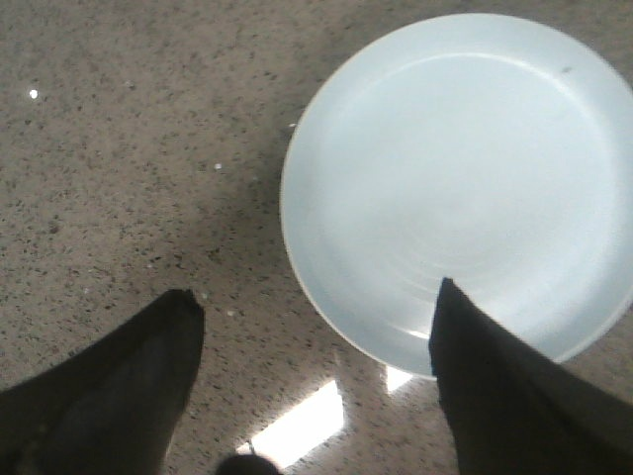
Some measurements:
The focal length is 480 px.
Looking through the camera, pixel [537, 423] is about 0.074 meters away.
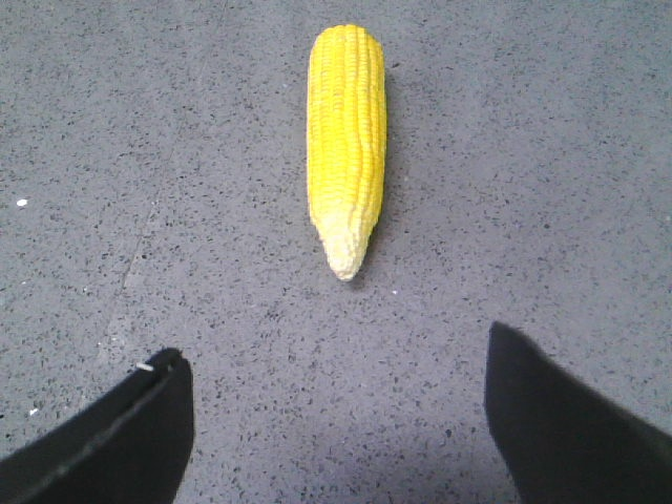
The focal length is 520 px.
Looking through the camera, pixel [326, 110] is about 0.301 meters away.
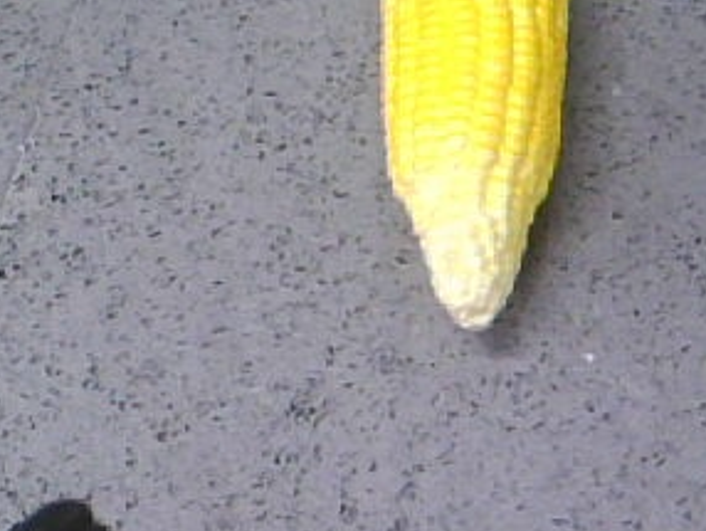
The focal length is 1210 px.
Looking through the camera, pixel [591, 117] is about 0.320 meters away.
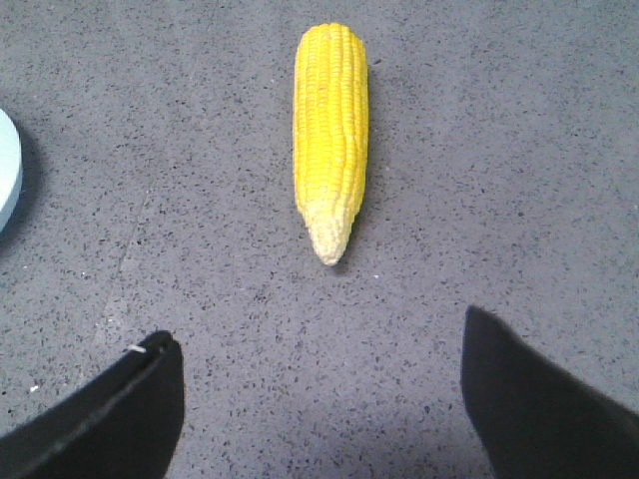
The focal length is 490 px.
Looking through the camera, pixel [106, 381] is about 0.089 meters away.
